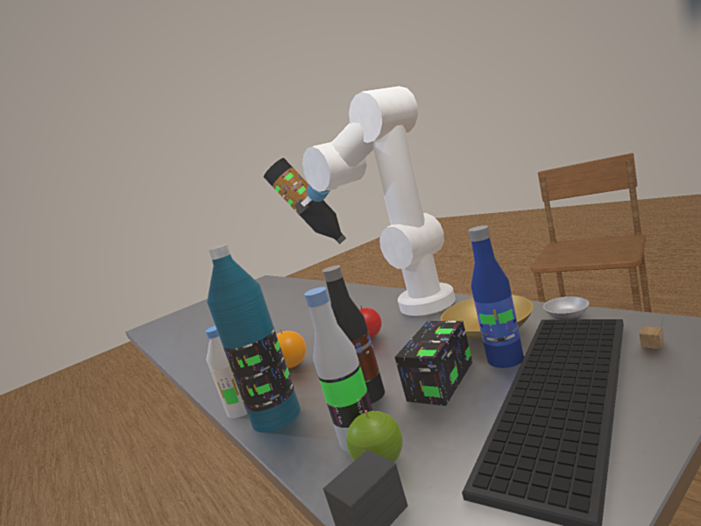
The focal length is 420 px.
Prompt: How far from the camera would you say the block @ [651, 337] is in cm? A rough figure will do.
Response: 63 centimeters

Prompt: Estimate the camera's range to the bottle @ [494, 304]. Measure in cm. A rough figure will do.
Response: 67 centimeters

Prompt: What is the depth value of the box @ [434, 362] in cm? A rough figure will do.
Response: 62 centimeters

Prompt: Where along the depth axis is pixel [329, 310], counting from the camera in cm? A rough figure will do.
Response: 57 centimeters

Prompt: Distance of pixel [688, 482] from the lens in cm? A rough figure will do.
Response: 44 centimeters

